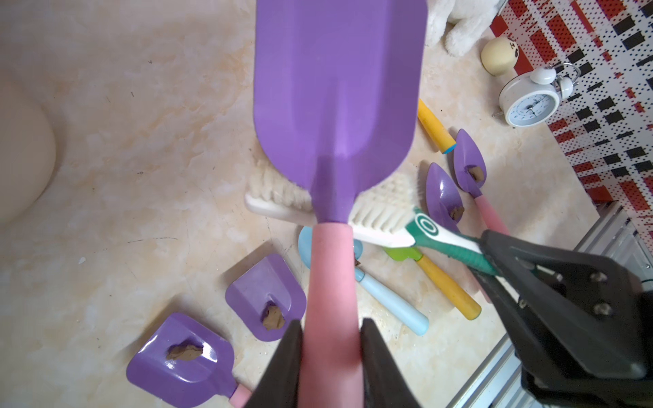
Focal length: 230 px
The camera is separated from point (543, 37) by 49.7 cm.
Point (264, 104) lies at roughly 10.6 cm from the camera.
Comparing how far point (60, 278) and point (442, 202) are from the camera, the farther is point (442, 202).
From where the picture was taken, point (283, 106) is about 10.8 cm away.
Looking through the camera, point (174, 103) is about 29.2 cm away.
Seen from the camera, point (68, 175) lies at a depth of 24.7 cm.
